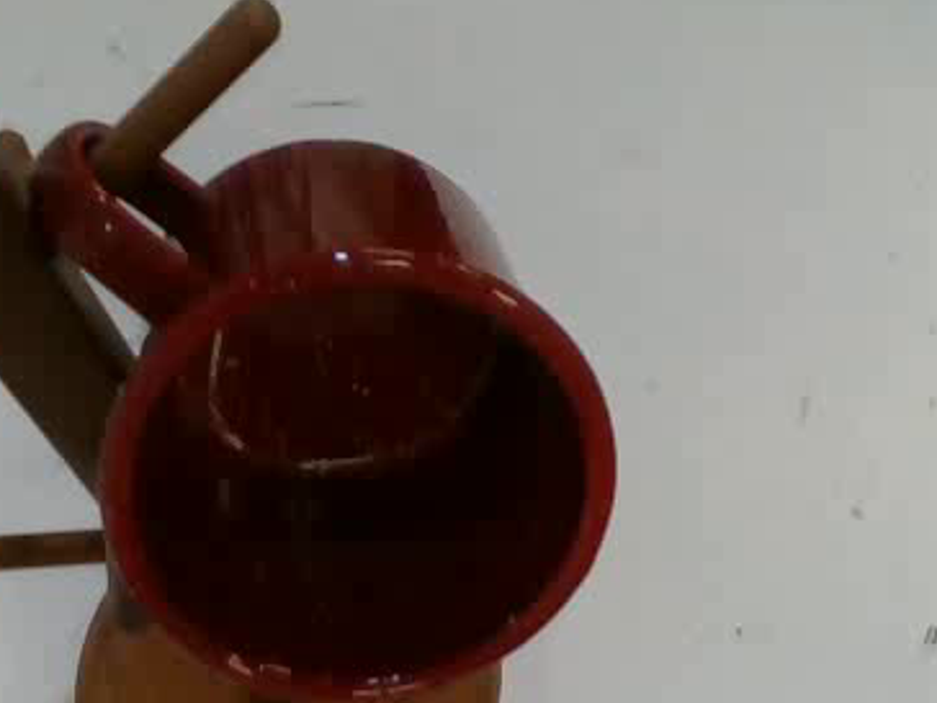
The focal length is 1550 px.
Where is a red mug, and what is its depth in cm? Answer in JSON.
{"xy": [361, 444], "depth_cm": 39.1}
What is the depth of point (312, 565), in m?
0.369
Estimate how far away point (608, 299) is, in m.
0.600
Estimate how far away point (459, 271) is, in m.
0.280
